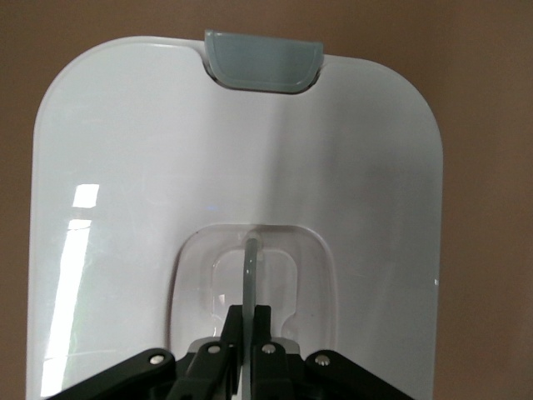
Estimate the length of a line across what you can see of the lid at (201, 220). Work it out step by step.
True size: about 25.0 cm
Edge pixels: (31, 217), (440, 225)
Size in the image = sqrt((440 - 31)^2 + (225 - 217)^2) = 409 px
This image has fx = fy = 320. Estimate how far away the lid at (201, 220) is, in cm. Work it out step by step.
Distance = focal length * true size / size in the image = 320 * 25.0 / 409 = 19.6 cm
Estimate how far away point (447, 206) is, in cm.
36.5
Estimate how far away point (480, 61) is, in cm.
35.8
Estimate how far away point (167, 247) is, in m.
0.20
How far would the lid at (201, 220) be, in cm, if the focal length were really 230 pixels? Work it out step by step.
Distance = focal length * true size / size in the image = 230 * 25.0 / 409 = 14.1 cm
